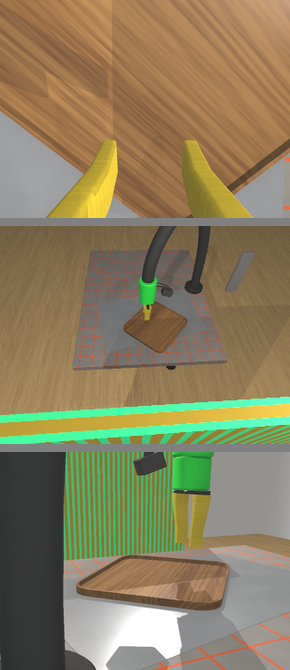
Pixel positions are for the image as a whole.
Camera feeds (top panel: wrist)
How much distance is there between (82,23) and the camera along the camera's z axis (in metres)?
0.158

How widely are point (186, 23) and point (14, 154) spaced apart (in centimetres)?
16.7

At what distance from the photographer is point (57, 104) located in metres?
0.177

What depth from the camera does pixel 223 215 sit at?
76 millimetres

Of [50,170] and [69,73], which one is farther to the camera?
[50,170]

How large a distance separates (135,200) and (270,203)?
116 mm

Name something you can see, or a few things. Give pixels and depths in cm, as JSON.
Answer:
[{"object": "tray", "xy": [151, 87], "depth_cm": 17.1}]

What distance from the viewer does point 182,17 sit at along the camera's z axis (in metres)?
0.155

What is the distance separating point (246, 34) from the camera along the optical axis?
15.8 cm

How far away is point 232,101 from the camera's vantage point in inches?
6.83

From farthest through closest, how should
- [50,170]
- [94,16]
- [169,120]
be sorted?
1. [50,170]
2. [169,120]
3. [94,16]

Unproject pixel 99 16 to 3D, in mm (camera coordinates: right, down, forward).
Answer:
(-30, -60, 156)

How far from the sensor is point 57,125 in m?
0.183

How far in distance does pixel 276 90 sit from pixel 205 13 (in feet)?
0.242

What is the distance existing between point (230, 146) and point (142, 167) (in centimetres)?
7.0

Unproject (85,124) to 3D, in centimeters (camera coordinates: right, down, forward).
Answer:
(-4.5, 1.2, 18.2)

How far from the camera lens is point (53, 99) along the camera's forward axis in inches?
6.92

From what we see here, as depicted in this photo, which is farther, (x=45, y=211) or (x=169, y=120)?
(x=45, y=211)
